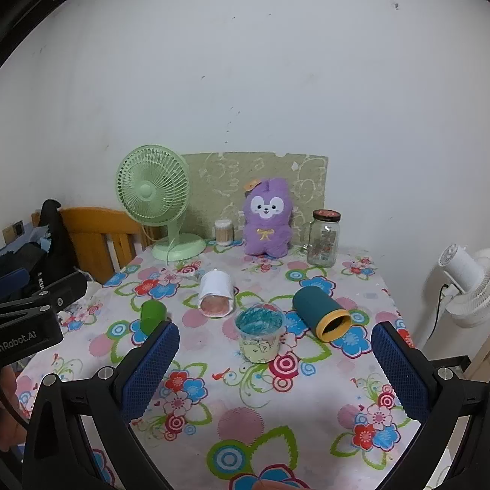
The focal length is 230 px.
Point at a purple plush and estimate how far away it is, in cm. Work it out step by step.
Location: (268, 206)
Opposite edges: (267, 180), (267, 254)
Size in the image = 254 - 180 = 74 px
True size ≈ 21.4 cm
Depth = focal length × true size / size in the image = 230 × 21.4 / 74 = 66.5 cm
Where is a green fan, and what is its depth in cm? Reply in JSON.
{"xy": [151, 184], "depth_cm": 48.0}
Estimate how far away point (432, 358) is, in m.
0.957
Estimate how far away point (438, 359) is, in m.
0.959
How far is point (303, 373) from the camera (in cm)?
31.3
